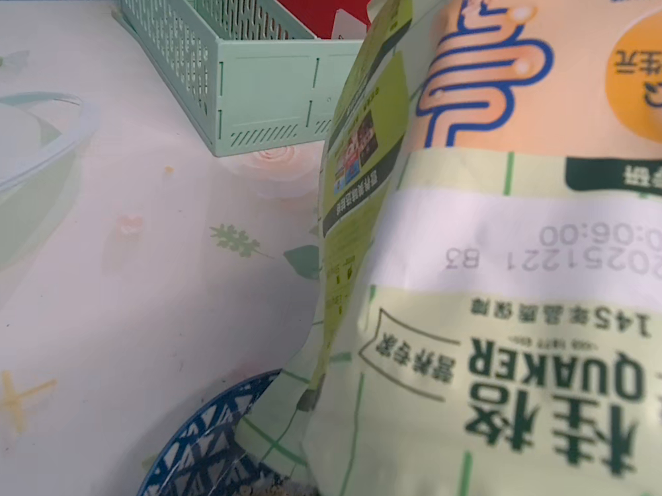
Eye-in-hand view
[request] What's the range from the camera to the spot at pixel (83, 331)?
1. 0.255 m 2. 0.528 m
[reply] 1. 0.255 m
[request] Tell me if the spot at pixel (331, 217) is farther away than the spot at pixel (465, 126).
1. Yes 2. No
[reply] 1. Yes
[request] Could you estimate how much farther the spot at pixel (241, 186) is from the camera than the spot at pixel (414, 362)?
1. 0.294 m 2. 0.152 m
[reply] 1. 0.294 m
[request] Can you tell if the spot at pixel (155, 172) is more than 0.5 m away from the camera?
1. No 2. Yes
[reply] 1. No
